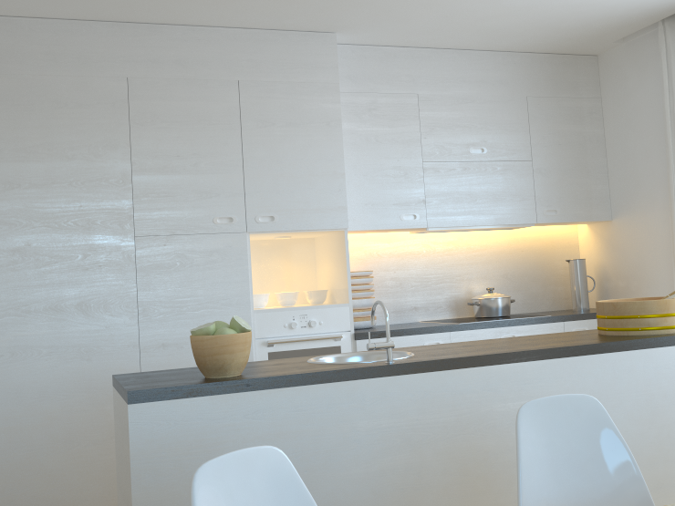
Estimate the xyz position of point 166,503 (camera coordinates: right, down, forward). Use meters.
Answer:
(-0.52, 0.76, 2.46)

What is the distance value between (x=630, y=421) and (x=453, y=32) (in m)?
2.68

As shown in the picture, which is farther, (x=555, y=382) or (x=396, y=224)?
(x=396, y=224)

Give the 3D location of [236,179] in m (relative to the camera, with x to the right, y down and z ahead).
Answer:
(-0.56, -0.41, 4.44)

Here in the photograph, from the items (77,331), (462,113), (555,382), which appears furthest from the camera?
(462,113)

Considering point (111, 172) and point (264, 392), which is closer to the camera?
point (264, 392)

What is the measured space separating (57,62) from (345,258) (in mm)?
1881

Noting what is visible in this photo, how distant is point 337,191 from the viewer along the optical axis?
4634mm

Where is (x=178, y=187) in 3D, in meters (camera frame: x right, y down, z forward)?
(-0.85, -0.35, 4.33)

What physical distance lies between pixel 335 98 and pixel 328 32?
0.40 m

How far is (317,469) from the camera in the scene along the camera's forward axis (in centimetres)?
263

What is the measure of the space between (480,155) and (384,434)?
288 centimetres

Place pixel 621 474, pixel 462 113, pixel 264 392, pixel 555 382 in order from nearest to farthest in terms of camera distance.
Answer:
pixel 621 474 < pixel 264 392 < pixel 555 382 < pixel 462 113

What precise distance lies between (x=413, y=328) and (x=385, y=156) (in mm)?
1075

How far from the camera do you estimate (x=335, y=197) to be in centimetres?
463

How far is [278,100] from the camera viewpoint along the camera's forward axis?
4544 mm

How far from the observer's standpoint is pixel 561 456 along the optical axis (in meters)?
2.11

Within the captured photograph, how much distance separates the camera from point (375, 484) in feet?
8.83

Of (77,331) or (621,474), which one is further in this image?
(77,331)

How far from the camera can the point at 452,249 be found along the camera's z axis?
5.52 metres

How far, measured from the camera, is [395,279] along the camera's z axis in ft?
17.6

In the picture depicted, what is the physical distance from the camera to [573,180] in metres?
5.42

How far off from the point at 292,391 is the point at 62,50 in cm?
251
